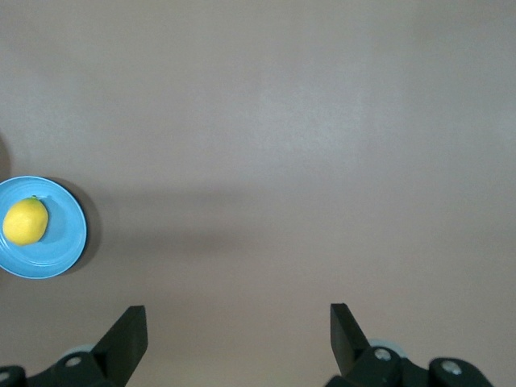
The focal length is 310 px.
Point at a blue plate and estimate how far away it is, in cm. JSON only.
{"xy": [42, 260], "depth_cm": 60.3}
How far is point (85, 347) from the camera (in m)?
0.64
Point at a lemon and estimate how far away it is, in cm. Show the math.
Location: (26, 221)
Edge pixels: (11, 207), (41, 237)
Apparent size = sqrt((41 - 11)^2 + (237 - 207)^2) = 42 px
Physical size: about 7.1 cm
Depth = focal length * physical size / apparent size = 310 * 7.1 / 42 = 52.4 cm
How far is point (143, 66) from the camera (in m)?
0.57
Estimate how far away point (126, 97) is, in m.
0.58
